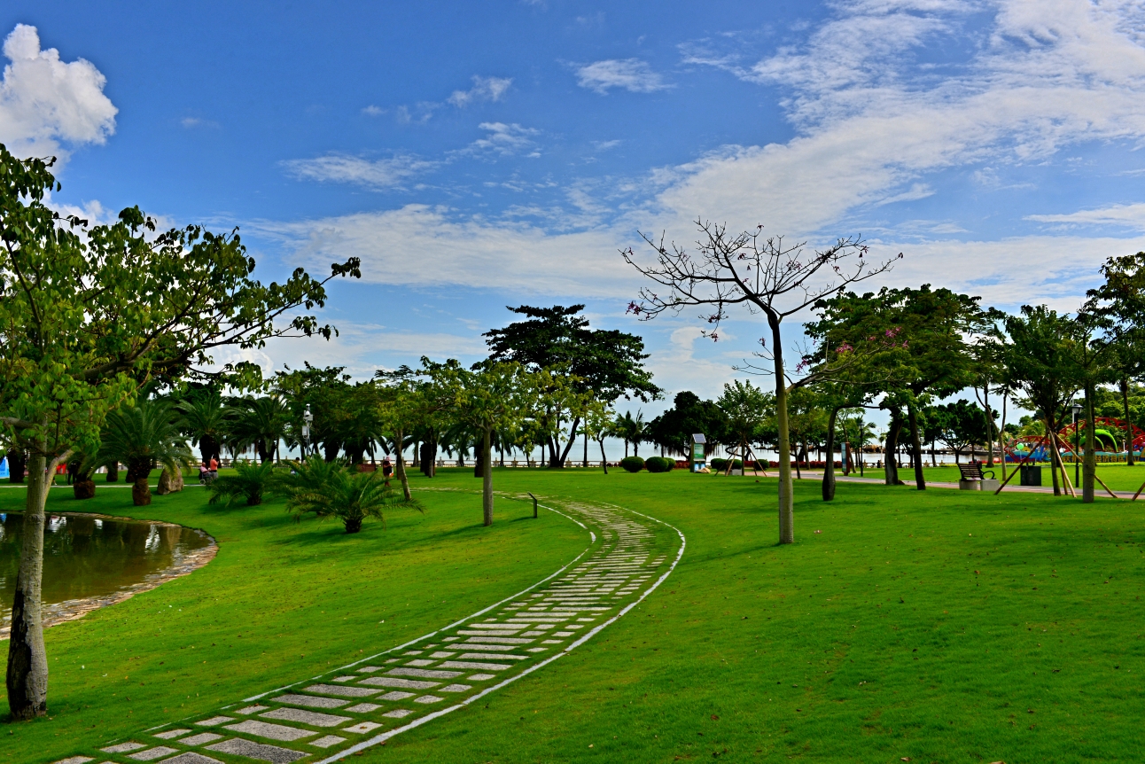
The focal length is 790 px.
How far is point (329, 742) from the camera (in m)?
7.109
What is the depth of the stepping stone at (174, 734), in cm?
766.0
